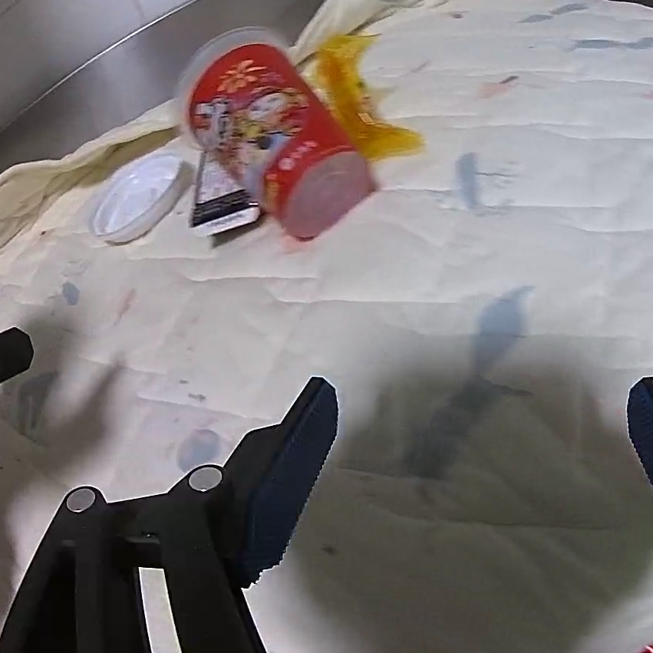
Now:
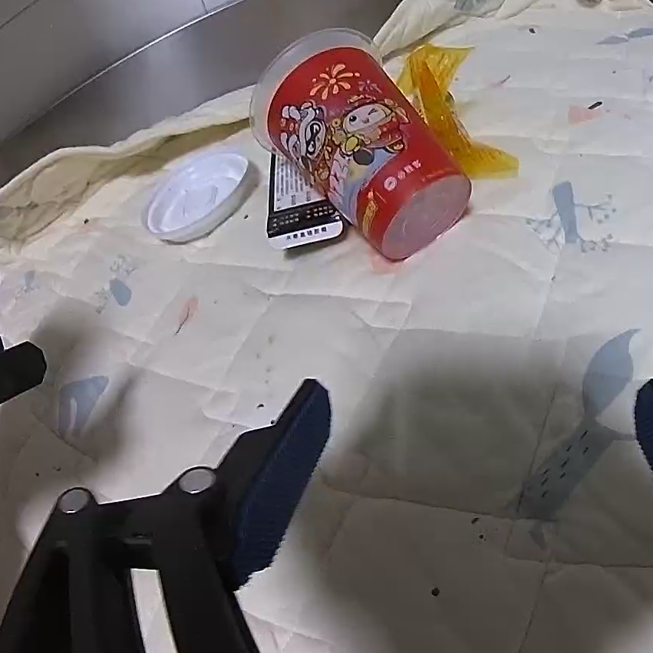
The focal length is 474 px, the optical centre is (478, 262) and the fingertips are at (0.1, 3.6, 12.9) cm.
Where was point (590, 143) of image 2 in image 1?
[500, 115]
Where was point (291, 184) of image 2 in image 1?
[216, 178]
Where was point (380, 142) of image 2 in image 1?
[280, 127]
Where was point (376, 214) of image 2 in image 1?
[278, 194]
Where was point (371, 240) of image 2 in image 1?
[281, 221]
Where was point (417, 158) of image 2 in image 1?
[312, 138]
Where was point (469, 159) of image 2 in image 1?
[375, 138]
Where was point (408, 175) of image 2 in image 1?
[304, 154]
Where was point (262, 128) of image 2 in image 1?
[185, 127]
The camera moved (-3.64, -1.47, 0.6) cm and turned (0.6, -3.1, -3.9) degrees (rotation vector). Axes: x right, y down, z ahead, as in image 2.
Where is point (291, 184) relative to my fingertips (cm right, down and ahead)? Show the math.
Match in image 1: (216, 178)
Lens distortion: too large to triangulate
Depth by eye ≈ 27.5 cm
Right of the camera ≈ -11.6 cm
Down from the camera ≈ -4.8 cm
From the fingertips = (right, down, depth) - fingertips = (-11.6, -4.8, 27.5) - (0.1, 3.6, 12.9) = (-11.7, -8.4, 14.6) cm
Between the fingers? no
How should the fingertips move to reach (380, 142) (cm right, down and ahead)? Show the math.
Match in image 1: (280, 127)
Lens distortion: too large to triangulate
Depth by eye ≈ 21.0 cm
Right of the camera ≈ -4.5 cm
Down from the camera ≈ -5.5 cm
From the fingertips = (right, down, depth) - fingertips = (-4.5, -5.5, 21.0) - (0.1, 3.6, 12.9) = (-4.6, -9.1, 8.1) cm
Between the fingers? no
